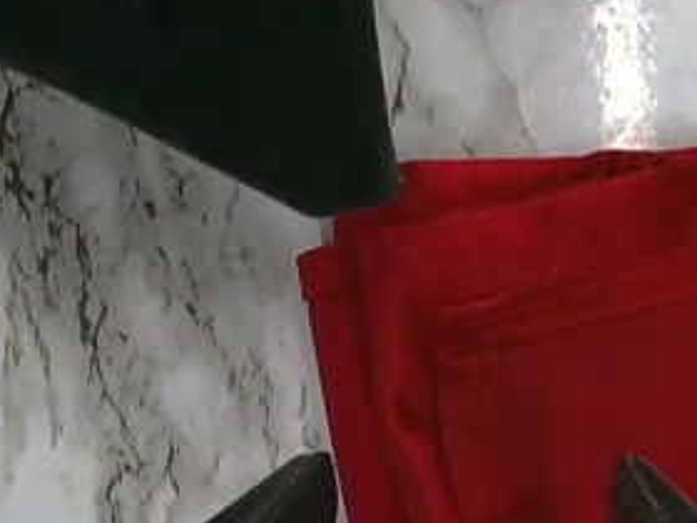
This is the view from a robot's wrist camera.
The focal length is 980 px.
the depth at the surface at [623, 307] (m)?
About 0.167 metres
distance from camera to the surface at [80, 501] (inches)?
About 7.3 inches
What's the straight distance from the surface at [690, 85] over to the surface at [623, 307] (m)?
About 0.051 metres
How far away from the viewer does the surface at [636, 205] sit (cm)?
About 16.7 centimetres
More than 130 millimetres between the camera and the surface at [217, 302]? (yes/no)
Yes
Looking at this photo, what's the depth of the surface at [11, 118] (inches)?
About 7.4 inches
